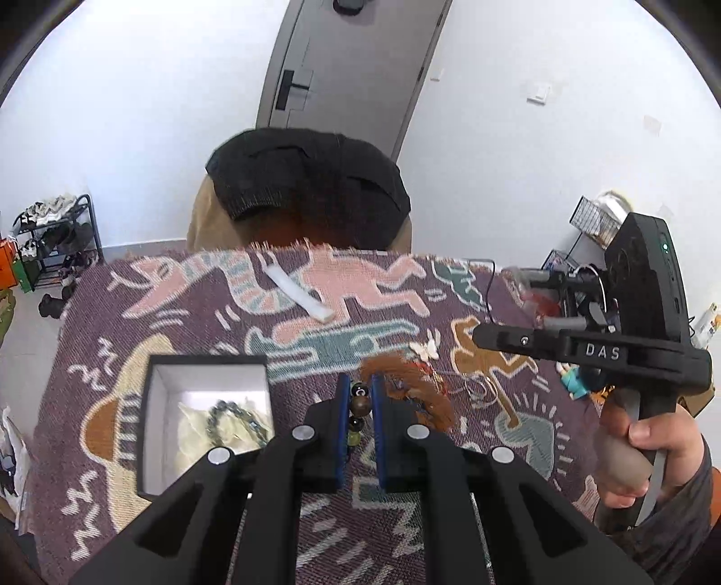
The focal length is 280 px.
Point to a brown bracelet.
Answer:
(405,397)

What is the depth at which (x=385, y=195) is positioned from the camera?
59.8 centimetres

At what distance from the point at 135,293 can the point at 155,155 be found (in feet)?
4.473

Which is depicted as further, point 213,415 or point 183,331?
point 183,331

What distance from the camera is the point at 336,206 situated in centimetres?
57.8

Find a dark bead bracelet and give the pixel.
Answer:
(360, 405)

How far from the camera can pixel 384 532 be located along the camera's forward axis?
0.175 meters

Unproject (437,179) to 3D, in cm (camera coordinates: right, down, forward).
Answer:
(40.0, -67.5, 130.0)

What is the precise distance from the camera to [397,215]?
0.621m

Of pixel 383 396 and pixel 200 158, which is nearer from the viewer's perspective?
pixel 383 396

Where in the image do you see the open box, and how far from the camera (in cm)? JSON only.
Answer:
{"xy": [146, 426], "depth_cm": 14.3}

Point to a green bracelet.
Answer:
(235,416)

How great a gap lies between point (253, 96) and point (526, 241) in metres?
1.459

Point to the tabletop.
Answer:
(112, 325)

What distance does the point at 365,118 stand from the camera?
134.6cm

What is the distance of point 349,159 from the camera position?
0.569 metres

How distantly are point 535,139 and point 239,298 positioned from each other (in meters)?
1.125

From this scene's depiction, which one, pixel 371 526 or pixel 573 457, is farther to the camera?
pixel 573 457

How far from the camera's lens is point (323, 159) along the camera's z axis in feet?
1.772

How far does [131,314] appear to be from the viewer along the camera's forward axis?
255mm

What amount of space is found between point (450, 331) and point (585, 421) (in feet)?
0.965

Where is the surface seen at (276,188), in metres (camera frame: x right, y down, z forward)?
(-0.160, -0.227, 0.474)
